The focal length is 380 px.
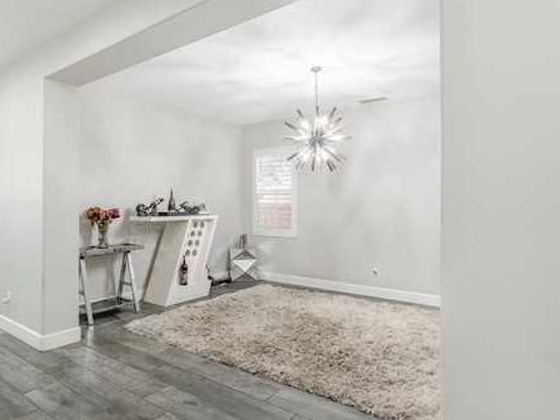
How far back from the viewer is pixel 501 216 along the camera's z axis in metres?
1.24

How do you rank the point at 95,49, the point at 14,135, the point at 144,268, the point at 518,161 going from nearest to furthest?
the point at 518,161 < the point at 95,49 < the point at 14,135 < the point at 144,268

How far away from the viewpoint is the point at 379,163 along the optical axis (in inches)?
212

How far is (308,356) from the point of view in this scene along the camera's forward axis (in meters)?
3.13

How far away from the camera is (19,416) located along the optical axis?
6.97ft

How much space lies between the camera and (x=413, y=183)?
5157 millimetres

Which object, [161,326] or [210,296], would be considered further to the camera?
[210,296]

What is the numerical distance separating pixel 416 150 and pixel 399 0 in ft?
8.77

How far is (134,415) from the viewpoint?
219 cm

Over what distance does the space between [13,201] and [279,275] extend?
3.99 m

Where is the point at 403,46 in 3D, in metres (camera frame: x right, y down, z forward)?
(1.09, -1.45, 3.49)

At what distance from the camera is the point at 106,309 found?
410cm

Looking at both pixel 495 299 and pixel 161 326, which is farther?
pixel 161 326

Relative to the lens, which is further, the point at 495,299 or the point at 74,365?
the point at 74,365

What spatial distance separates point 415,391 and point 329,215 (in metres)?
3.47

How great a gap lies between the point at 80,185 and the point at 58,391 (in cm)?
264

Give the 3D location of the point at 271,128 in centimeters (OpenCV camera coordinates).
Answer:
(-16, -137, 641)

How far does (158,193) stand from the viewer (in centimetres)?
535

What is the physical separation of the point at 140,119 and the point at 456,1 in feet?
15.1

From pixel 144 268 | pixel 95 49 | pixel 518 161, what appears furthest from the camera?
pixel 144 268

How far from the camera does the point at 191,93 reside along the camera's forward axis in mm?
4791

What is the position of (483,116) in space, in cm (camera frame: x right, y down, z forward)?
(65, -30, 128)

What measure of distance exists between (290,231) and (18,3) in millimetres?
4578
